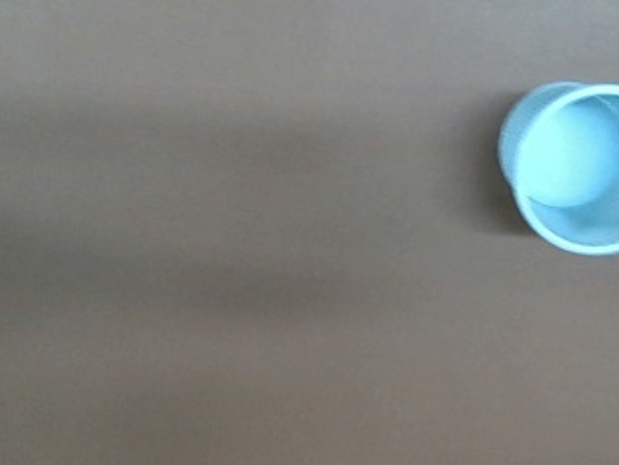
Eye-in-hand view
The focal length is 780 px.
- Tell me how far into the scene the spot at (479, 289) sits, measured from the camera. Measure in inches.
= 20.3
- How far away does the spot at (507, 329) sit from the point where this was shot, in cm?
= 52.0
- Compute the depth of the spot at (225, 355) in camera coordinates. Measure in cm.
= 55.6
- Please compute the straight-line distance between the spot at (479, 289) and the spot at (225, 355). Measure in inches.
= 7.3
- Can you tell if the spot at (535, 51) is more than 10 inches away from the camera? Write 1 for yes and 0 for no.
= 1
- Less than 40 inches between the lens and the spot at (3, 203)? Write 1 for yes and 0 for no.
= 1
